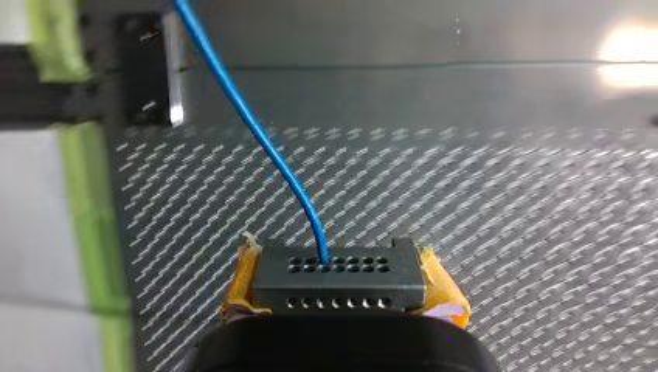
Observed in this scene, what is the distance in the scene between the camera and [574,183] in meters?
0.396

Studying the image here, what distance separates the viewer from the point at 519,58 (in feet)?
1.226

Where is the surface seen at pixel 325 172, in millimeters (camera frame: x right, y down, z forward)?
(-5, -24, 433)

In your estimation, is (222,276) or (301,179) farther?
(222,276)

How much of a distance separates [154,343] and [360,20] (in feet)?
1.342

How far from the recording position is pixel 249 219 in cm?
46.2

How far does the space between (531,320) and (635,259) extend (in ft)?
0.339

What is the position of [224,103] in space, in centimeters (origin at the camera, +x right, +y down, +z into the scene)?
(-9.8, -8.8, 43.0)

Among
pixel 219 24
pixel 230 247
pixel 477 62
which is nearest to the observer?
pixel 477 62

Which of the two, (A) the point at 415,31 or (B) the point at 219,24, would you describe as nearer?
(A) the point at 415,31

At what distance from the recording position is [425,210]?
42.6 cm

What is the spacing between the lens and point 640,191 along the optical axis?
1.275ft

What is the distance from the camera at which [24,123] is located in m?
0.476

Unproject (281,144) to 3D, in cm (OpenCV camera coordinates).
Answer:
(-4.6, -5.0, 43.2)

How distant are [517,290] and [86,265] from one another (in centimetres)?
44.9

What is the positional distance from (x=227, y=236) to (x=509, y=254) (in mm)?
271

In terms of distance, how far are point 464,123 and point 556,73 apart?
0.078 metres

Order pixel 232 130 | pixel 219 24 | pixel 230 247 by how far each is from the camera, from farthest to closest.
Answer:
pixel 230 247
pixel 232 130
pixel 219 24

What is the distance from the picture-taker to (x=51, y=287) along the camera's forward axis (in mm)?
534

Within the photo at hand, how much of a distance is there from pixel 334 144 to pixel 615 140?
23.1 cm

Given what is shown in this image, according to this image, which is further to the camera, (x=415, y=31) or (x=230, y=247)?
(x=230, y=247)

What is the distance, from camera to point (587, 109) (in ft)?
1.235

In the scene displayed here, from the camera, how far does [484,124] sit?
1.293ft
